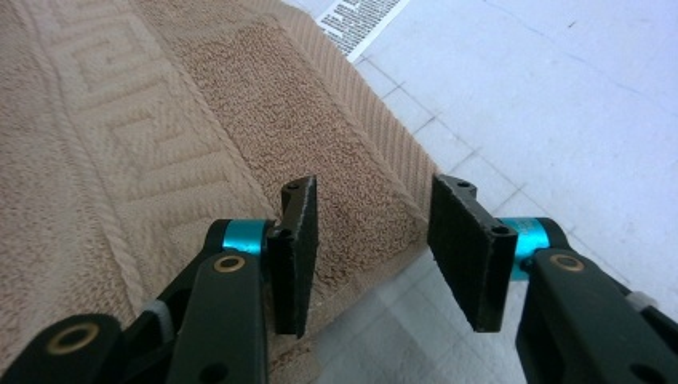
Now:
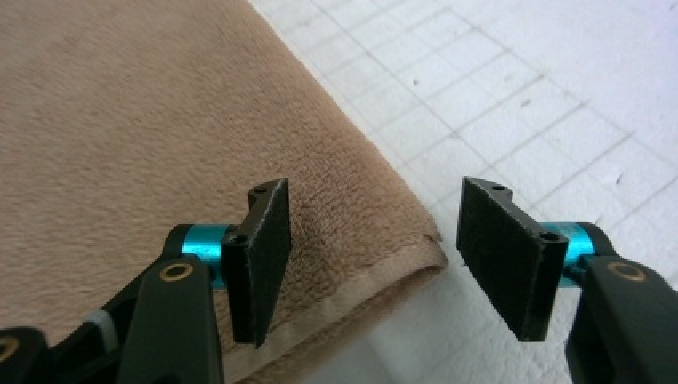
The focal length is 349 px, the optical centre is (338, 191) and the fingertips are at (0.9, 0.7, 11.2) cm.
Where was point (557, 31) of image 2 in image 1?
[452, 59]
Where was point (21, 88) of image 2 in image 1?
out of view
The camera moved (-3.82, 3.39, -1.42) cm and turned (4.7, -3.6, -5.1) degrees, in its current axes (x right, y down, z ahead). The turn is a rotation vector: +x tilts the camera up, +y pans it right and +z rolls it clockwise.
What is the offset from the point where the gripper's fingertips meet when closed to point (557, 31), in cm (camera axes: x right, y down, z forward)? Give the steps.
In image 1: (452, 59)
Lens distortion: small
Corrected for the turn = (452, 59) rotated by (-4.7, 3.6, 5.1) degrees = (484, 100)
Disparity in x = 484 - 557 = -73 px
Pixels from centre = 484 - 338 = 146 px
Depth = (focal length * move right - pixels from centre * move ahead) / disparity = (349 * (-3.82) - 146 * (-1.42)) / (-73) = (-1333.18 - (-207.32)) / (-73) = -1125.86 / (-73) = 15.4 cm
Right of the camera = (x - centre x) * depth / focal length = (557 - 338) * 15.4 / 349 = 9.7 cm
Down from the camera = (y - centre y) * depth / focal length = (31 - 191) * 15.4 / 349 = -7.1 cm
From the fingertips = (right, down, depth) - fingertips = (9.7, -7.1, 15.4) - (0.9, 0.7, 11.2) = (8.8, -7.8, 4.2) cm
Between the fingers? no
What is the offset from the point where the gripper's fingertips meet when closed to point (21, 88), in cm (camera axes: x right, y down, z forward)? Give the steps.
In image 1: out of view, so can't triangulate
Depth by eye ≈ 15.8 cm
Right of the camera ≈ -14.5 cm
Down from the camera ≈ -4.7 cm
From the fingertips = (right, down, depth) - fingertips = (-14.5, -4.7, 15.8) - (0.9, 0.7, 11.2) = (-15.4, -5.4, 4.6) cm
Between the fingers? no
